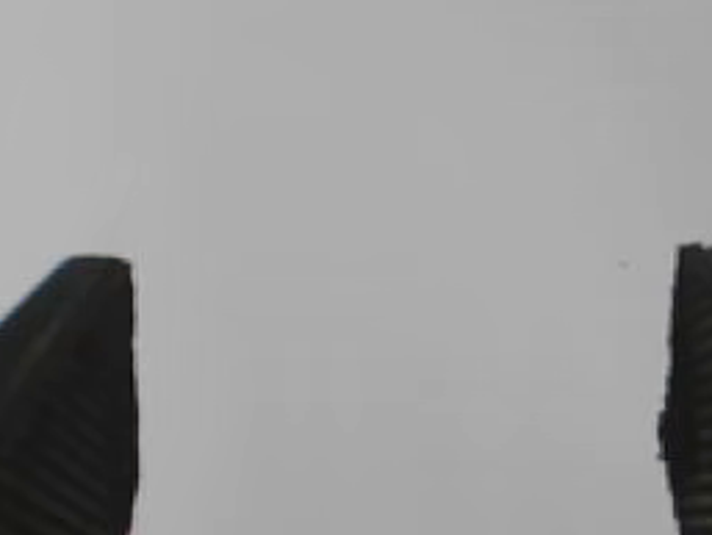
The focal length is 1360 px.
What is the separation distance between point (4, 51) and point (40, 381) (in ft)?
1.138

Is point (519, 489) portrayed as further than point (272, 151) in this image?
No

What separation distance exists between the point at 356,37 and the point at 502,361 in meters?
0.120

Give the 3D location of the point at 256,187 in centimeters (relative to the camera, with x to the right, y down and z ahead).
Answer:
(-2.9, -2.4, 40.4)

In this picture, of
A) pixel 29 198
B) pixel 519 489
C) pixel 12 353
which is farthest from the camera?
pixel 29 198

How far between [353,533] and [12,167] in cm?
14.6

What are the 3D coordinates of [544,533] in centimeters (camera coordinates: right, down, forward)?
(4.8, 6.7, 35.7)

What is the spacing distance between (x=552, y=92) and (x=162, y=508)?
0.568 ft

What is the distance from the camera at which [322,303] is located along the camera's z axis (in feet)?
1.267

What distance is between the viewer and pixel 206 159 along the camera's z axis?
40.7cm

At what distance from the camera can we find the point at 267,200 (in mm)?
401

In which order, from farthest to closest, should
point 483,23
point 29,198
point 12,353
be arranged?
point 483,23 > point 29,198 > point 12,353

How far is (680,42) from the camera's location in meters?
0.438

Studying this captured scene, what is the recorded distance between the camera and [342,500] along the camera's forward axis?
1.179ft

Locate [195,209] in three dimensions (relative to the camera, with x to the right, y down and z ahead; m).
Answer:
(-0.047, -0.017, 0.399)

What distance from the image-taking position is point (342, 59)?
1.405 feet

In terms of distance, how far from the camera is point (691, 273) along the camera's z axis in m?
0.113

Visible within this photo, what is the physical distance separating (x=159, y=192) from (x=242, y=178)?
24 millimetres

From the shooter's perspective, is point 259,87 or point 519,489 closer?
point 519,489

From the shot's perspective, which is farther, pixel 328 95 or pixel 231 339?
pixel 328 95

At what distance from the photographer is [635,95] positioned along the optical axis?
42.7 cm

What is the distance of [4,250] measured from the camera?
39.0 centimetres

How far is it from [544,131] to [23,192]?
156 mm
